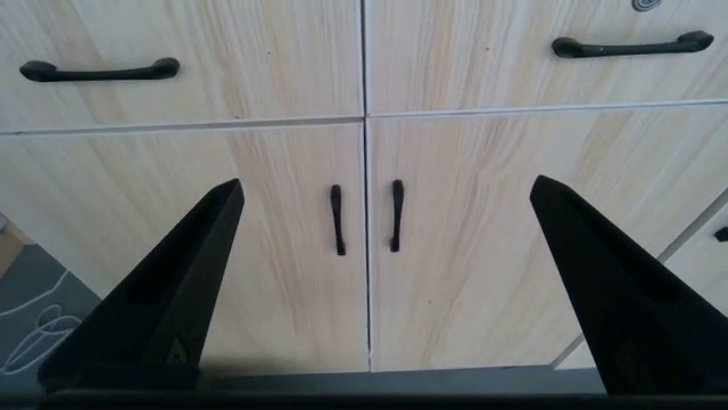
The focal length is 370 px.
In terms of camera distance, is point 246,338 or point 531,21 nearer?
point 531,21

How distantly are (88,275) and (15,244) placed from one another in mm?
93

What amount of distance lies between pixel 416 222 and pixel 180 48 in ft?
1.130

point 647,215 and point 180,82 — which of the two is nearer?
point 180,82

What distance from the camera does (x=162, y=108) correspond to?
13.54 inches

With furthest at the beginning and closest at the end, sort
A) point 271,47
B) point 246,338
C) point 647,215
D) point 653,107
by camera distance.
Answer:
point 246,338, point 647,215, point 653,107, point 271,47

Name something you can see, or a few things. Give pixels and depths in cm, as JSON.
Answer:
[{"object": "cabinet doors", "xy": [364, 238], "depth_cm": 52.4}]

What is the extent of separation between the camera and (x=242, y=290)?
1.962 feet

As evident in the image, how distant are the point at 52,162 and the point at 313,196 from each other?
272 mm

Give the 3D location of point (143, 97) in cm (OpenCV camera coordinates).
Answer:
(-19.9, -9.6, 33.3)

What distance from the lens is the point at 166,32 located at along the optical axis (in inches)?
11.60

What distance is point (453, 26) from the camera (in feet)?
1.069

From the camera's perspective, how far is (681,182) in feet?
1.657

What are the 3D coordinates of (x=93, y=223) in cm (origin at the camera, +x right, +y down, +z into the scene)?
(-33.2, 2.5, 45.3)

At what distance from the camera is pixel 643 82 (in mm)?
391

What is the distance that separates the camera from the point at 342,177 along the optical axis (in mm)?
435

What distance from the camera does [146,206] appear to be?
1.436ft

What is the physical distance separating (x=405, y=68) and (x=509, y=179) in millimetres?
218
